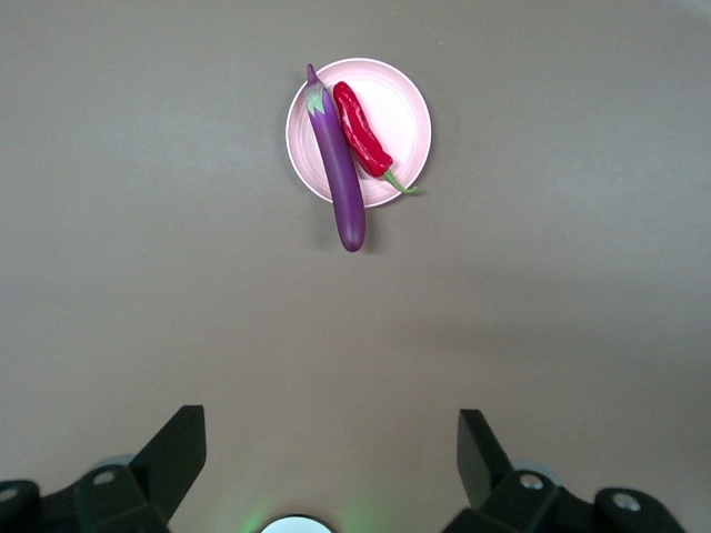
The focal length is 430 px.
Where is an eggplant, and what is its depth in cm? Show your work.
Pixel: (339, 166)
Opposite edges: (313, 69), (359, 247)
Apparent span = sqrt((359 - 313)**2 + (247 - 69)**2) = 184 px
Actual span ~ 24.3 cm
Depth = focal length * actual span / apparent span = 430 * 24.3 / 184 = 56.8 cm
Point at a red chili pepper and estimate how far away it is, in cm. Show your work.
Pixel: (371, 156)
Opposite edges: (333, 93), (398, 190)
Apparent span = sqrt((398 - 333)**2 + (190 - 93)**2) = 117 px
Actual span ~ 15.7 cm
Depth = focal length * actual span / apparent span = 430 * 15.7 / 117 = 57.7 cm
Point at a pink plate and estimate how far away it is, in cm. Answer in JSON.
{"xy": [393, 104], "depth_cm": 59.3}
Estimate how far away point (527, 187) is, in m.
0.617
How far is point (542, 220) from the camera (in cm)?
62.4
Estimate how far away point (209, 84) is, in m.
0.604
